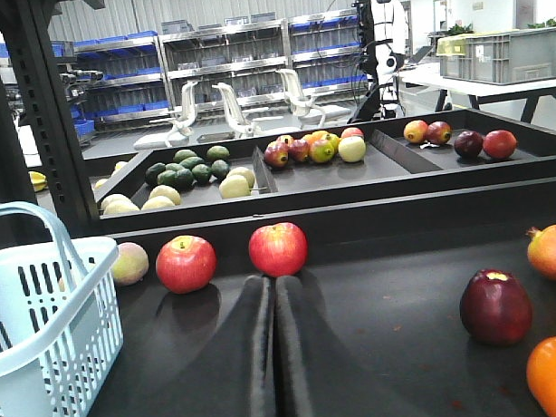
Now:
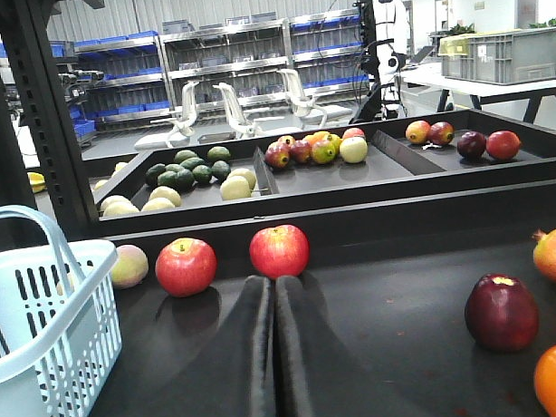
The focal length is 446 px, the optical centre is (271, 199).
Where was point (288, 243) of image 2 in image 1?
[287, 240]
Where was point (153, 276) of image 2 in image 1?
[153, 273]
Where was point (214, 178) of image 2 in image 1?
[213, 177]
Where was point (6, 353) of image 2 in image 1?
[9, 347]
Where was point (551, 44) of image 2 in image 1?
[549, 45]
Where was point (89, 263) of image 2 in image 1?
[90, 260]
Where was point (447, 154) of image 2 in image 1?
[445, 153]
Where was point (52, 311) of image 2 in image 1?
[55, 307]
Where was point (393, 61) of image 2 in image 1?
[391, 61]
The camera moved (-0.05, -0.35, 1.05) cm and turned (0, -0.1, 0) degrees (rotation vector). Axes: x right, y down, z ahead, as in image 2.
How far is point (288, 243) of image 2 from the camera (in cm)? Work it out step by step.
In image 1: (287, 240)
Lens distortion: small
With the camera's turn undone = (287, 240) rotated by (0, 0.1, 0) degrees = (288, 240)
Disparity in y = 240 − 243 = -3 px, too small to triangulate
Depth ≈ 71.9 cm
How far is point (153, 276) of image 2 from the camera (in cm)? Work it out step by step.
In image 1: (153, 273)
Lens distortion: small
With the camera's turn undone = (153, 273) rotated by (0, 0.1, 0) degrees = (154, 273)
Disparity in y = 273 − 276 = -3 px, too small to triangulate
Depth ≈ 82.6 cm
